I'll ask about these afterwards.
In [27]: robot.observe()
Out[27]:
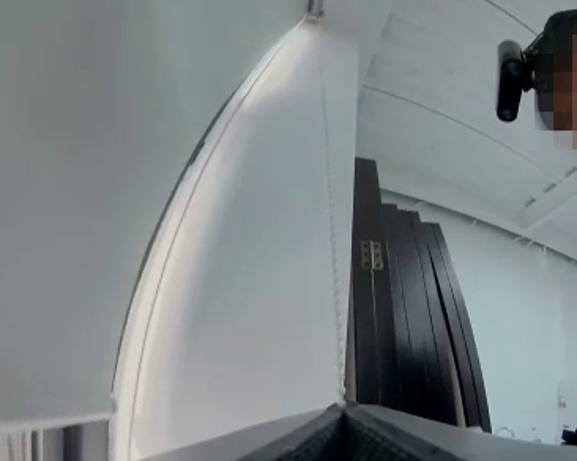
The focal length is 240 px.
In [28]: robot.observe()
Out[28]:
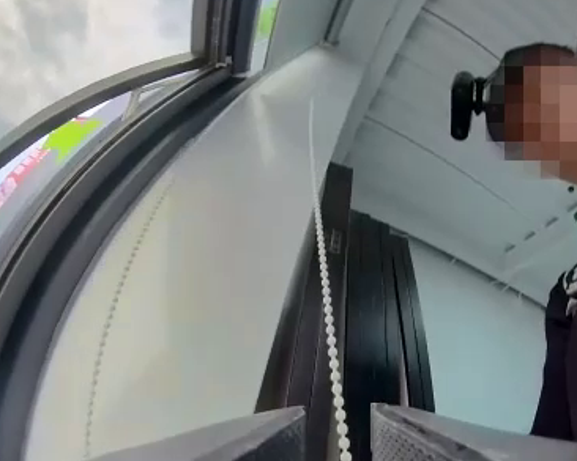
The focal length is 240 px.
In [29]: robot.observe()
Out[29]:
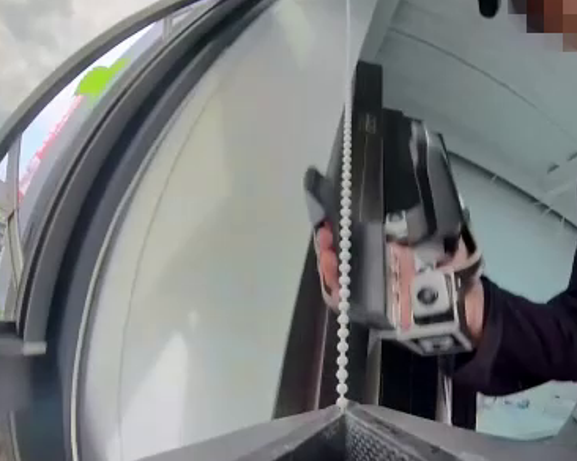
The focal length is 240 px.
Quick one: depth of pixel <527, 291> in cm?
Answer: Roughly 131cm from the viewpoint.
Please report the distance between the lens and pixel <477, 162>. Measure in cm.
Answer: 162cm.
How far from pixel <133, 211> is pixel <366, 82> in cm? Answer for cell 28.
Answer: Around 132cm, point to point.
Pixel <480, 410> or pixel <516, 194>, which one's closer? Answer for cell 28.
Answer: That's pixel <480, 410>.
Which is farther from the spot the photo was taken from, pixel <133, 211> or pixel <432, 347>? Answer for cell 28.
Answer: Farther: pixel <432, 347>
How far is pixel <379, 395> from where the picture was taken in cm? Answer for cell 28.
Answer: It's 35cm away.
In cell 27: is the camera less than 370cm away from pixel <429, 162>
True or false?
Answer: true
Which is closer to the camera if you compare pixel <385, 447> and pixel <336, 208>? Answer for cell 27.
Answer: I'd say pixel <385, 447>.
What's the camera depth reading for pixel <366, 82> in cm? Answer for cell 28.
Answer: Estimated at 120cm.
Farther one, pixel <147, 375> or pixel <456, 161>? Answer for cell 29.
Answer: My answer is pixel <456, 161>.
